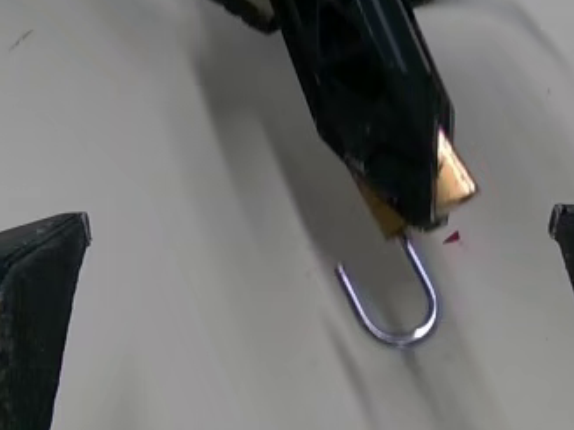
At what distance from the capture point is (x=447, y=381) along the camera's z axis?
0.187 meters

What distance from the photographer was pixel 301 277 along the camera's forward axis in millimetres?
196

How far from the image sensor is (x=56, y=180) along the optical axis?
20.1 cm

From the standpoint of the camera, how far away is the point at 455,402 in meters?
0.184

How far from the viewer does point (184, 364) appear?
0.580 ft

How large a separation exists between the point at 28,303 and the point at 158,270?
0.112 m

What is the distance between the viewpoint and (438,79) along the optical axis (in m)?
0.153

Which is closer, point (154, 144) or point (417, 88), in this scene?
point (417, 88)

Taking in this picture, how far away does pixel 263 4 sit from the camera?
0.592 feet

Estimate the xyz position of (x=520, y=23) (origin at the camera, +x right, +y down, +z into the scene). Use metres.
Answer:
(0.095, -0.078, 0.278)

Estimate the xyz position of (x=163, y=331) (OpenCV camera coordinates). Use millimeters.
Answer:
(-32, 30, 181)

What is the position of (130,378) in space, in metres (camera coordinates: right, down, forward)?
(-0.039, 0.040, 0.172)

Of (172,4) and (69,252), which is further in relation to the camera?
(172,4)

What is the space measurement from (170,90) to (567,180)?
136 millimetres

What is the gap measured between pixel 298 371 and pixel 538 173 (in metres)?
0.110

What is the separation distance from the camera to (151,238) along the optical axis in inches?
7.69

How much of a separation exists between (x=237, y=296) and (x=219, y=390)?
2.7cm

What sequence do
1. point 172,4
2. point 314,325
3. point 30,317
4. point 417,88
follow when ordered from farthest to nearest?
point 172,4
point 314,325
point 417,88
point 30,317

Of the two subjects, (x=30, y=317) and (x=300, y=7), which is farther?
(x=300, y=7)

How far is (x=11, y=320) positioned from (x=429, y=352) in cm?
13.8

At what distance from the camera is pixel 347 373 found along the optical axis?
183 millimetres

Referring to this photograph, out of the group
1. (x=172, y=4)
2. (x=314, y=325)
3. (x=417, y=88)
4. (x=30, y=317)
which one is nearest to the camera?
(x=30, y=317)
